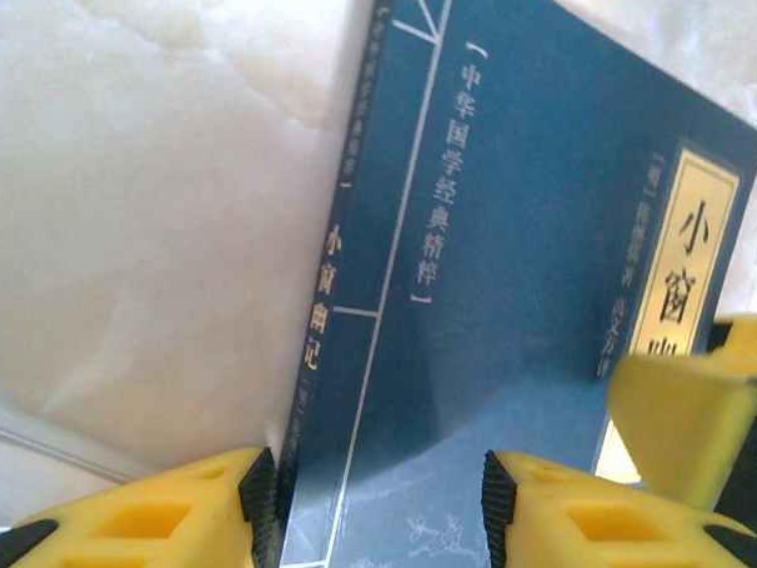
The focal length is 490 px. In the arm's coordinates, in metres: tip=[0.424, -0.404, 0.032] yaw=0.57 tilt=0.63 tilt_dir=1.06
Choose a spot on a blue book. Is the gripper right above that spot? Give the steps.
Blue book: at (540, 201)
Spot straight below the gripper: (371, 466)
Gap right in the picture ≈ 0.038 m
Gap up in the picture ≈ 0.052 m
Picture right, in the arm's axes = (cos(yaw), sin(yaw)) = (cos(0.57), sin(0.57)) = (0.842, 0.540)
Picture up, in the arm's axes = (-sin(yaw), cos(yaw)) = (-0.540, 0.842)
Move = gap right × picture right + gap up × picture up = 0.038 × (0.842, 0.540) + 0.052 × (-0.540, 0.842) = (0.004, 0.064) m
New position = tip + move = (0.424, -0.404) + (0.004, 0.064) = (0.428, -0.340) m
Distance to move = √(0.004² + 0.064²) = 0.064 m
Lined up (within 0.02 m)? 0.064 ≥ 0.02, so no
